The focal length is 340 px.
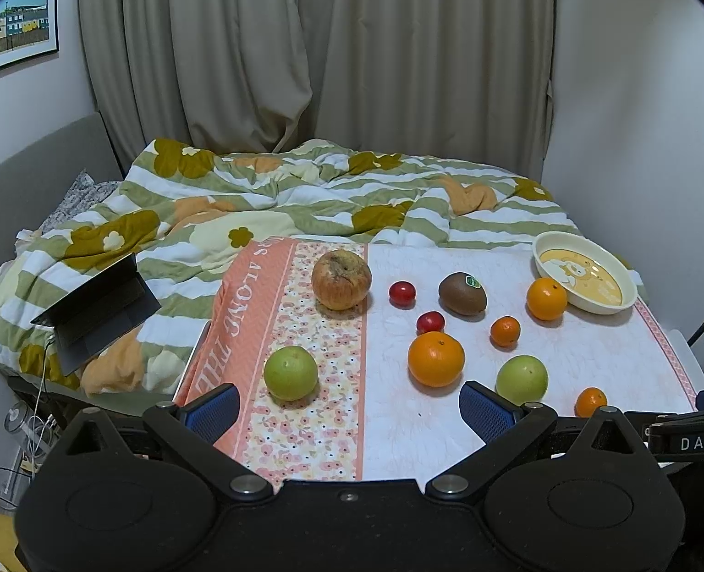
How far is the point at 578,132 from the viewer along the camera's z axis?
3.544ft

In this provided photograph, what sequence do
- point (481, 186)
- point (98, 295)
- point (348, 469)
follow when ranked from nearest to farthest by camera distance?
point (348, 469) < point (98, 295) < point (481, 186)

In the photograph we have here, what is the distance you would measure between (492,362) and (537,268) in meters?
0.197

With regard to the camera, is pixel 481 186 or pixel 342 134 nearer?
pixel 481 186

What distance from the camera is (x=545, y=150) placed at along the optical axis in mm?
1351

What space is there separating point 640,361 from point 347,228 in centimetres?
75.6

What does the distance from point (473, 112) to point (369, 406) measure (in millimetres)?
1541

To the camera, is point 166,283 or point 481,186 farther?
point 481,186

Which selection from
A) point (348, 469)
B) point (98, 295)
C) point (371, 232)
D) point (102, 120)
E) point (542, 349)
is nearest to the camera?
point (348, 469)

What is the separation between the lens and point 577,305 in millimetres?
413

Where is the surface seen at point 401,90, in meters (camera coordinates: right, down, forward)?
(0.224, -0.890, 1.369)

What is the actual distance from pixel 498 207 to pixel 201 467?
46.53 inches

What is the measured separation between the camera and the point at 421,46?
1.208 metres

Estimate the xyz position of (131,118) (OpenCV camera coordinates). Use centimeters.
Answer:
(-107.1, -84.0, 127.7)

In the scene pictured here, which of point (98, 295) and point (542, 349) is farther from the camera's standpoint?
point (98, 295)

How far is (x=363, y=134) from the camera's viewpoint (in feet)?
5.026

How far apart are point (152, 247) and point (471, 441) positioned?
940 millimetres

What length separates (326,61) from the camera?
1242mm

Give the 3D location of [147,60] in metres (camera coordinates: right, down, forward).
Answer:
(-0.928, -1.058, 1.107)

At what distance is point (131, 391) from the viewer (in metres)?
0.626

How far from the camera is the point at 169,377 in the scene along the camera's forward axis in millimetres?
627

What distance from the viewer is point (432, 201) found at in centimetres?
97.9

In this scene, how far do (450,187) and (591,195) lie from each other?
60.8cm
